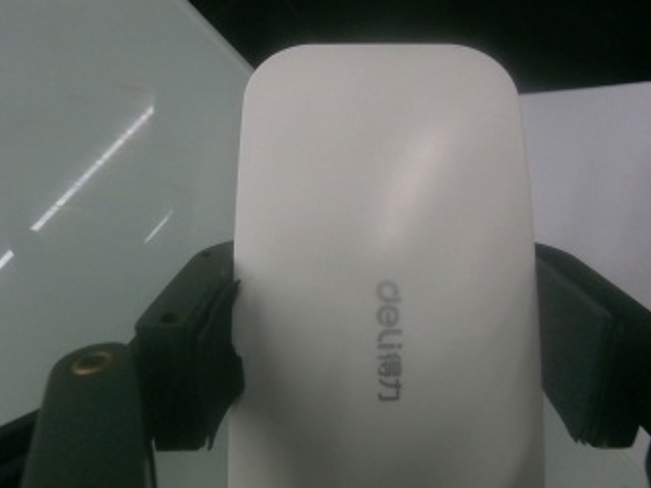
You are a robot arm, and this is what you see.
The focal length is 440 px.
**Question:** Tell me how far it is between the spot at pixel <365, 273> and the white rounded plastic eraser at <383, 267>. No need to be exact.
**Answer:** ~4 mm

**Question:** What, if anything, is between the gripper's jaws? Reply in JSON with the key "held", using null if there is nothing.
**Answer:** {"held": "a white object with rounded corners and grey lettering"}

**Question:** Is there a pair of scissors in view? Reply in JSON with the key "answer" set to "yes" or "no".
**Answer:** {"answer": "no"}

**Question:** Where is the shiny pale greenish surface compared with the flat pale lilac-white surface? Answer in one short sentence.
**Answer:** The shiny pale greenish surface is to the left of the pale lilac-white one.

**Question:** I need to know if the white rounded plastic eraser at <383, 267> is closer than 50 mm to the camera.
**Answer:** nope

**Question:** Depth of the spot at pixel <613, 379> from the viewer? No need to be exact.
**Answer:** ~68 mm

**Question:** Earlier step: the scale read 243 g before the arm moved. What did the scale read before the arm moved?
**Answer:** 243 g

